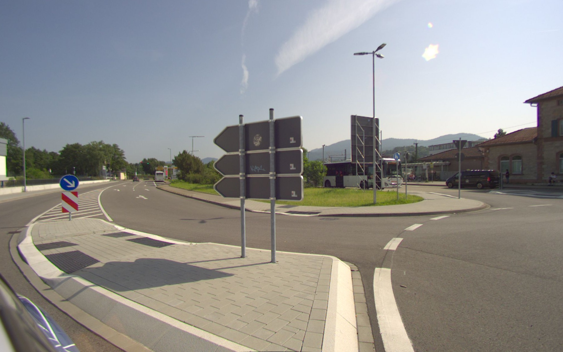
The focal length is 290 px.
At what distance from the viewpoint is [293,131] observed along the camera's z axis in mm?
4717

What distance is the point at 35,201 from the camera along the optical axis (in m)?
23.8

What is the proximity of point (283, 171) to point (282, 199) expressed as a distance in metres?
0.46

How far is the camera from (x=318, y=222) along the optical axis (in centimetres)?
1143

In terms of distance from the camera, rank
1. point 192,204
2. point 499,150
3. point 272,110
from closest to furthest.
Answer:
point 272,110 < point 192,204 < point 499,150

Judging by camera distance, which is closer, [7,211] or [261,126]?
[261,126]

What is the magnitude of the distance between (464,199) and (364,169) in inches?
268

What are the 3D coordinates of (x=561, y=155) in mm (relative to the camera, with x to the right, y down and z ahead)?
(27773, -1810, 28550)

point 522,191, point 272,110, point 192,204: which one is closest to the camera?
point 272,110

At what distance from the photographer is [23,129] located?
3265 cm

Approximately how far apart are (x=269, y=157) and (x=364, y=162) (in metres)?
18.3

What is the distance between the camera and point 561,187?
86.8 feet

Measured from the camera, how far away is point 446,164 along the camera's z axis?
4534cm

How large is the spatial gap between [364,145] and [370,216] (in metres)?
11.3

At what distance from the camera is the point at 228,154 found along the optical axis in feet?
18.1

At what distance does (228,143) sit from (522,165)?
3841cm

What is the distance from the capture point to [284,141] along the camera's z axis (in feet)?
15.8

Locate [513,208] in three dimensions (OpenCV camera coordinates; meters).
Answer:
(11.83, 1.63, 14.61)

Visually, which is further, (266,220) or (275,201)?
(266,220)

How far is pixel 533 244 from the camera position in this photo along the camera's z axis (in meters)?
6.68

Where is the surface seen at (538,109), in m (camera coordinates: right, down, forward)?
(26.99, -6.53, 30.23)

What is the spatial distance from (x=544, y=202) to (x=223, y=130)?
20.4 m
